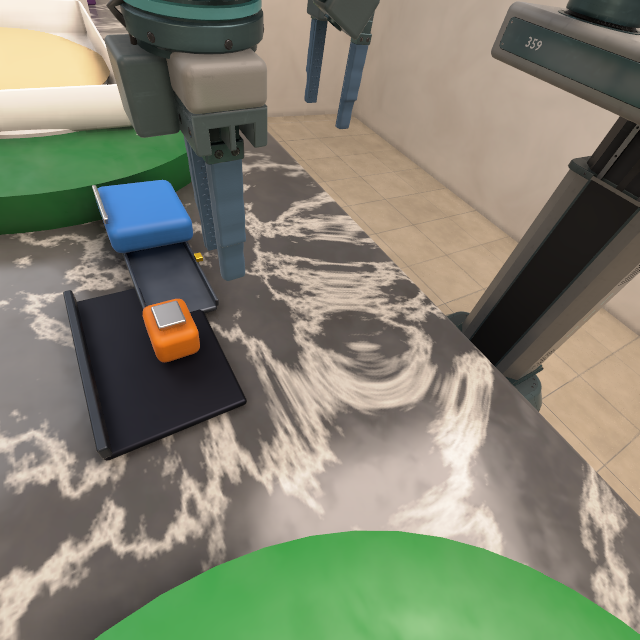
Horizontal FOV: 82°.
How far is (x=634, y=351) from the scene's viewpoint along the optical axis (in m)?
1.848

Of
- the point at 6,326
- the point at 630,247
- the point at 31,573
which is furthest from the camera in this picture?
the point at 630,247

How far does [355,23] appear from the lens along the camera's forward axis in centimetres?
19.4

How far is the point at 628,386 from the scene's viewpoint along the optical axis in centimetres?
168.2

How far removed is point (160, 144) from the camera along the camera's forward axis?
1.703 feet

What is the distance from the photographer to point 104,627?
228mm

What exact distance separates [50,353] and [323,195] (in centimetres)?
43.9

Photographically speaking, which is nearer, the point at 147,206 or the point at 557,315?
the point at 147,206

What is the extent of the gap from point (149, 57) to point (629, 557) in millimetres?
482

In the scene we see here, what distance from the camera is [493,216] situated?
2447 mm

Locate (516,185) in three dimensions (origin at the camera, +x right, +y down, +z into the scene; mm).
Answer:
(1204, -824, 2257)

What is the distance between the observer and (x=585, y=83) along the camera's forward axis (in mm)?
621

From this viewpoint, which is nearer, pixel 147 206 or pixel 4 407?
pixel 4 407

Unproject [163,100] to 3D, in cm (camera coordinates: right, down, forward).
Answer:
(-7.6, -10.7, 17.9)

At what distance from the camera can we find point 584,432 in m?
1.476

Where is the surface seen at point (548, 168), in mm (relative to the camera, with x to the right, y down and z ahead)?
(1288, -854, 2076)

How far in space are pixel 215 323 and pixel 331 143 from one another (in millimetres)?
2848

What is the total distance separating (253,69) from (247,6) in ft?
0.078

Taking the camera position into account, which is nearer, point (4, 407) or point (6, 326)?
point (4, 407)

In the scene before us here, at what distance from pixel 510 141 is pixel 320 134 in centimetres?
142.4

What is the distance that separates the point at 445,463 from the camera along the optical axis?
0.336m

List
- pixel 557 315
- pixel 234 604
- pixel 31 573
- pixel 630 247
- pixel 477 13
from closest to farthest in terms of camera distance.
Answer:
pixel 234 604 < pixel 31 573 < pixel 630 247 < pixel 557 315 < pixel 477 13

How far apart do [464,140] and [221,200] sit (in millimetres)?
2717
